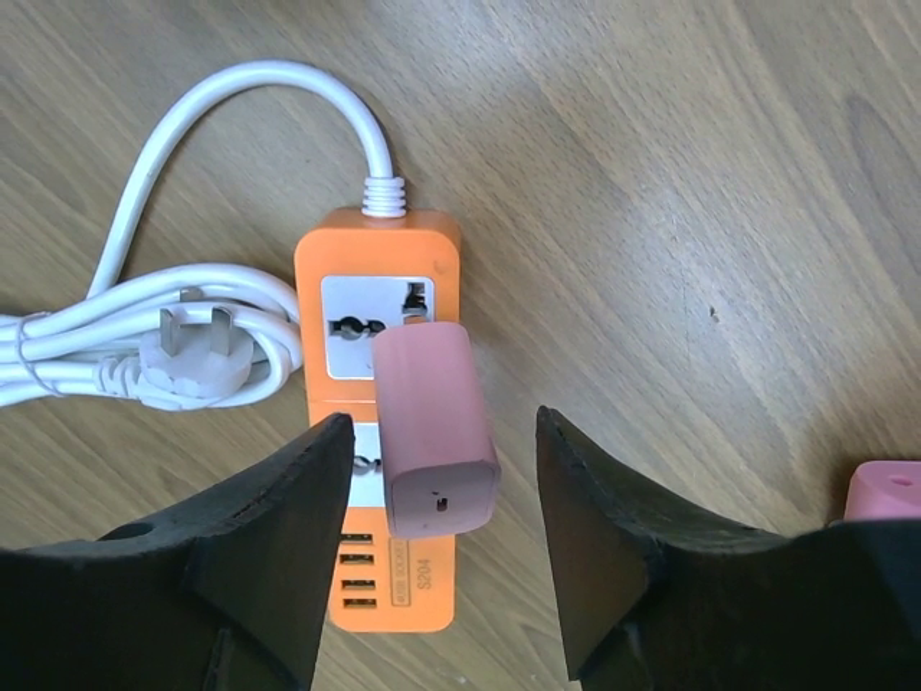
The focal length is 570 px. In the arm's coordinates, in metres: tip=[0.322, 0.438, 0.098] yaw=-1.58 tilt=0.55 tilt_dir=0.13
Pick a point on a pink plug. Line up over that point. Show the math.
Pink plug: at (442, 474)
Where the gripper would land: (443, 423)
Error right in the picture ≈ 0.002 m
Error up in the picture ≈ -0.004 m
Picture right, in the arm's axes = (cos(yaw), sin(yaw)) = (cos(-1.58), sin(-1.58)) = (-0.009, -1.000)
Picture up, in the arm's axes = (-sin(yaw), cos(yaw)) = (1.000, -0.009)
Move = error right × picture right + error up × picture up = 0.002 × (-0.009, -1.000) + (-0.004) × (1.000, -0.009) = (-0.004, -0.002) m
Goal = tip + move = (0.322, 0.438) + (-0.004, -0.002) = (0.318, 0.436) m
Length of the move = √((-0.004)² + (-0.002)²) = 0.004 m
Lined up before the move (within 0.02 m)? 0.004 < 0.02, so yes
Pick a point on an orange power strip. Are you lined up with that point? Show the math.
Orange power strip: at (371, 274)
Where the gripper would land: (443, 423)
Error right in the picture ≈ -0.023 m
Error up in the picture ≈ 0.034 m
Picture right, in the arm's axes = (cos(yaw), sin(yaw)) = (cos(-1.58), sin(-1.58)) = (-0.009, -1.000)
Picture up, in the arm's axes = (-sin(yaw), cos(yaw)) = (1.000, -0.009)
Move = error right × picture right + error up × picture up = -0.023 × (-0.009, -1.000) + 0.034 × (1.000, -0.009) = (0.034, 0.023) m
Goal = tip + move = (0.322, 0.438) + (0.034, 0.023) = (0.356, 0.461) m
Length of the move = √(0.034² + 0.023²) = 0.041 m
Lined up (within 0.02 m)? 0.041 ≥ 0.02, so no
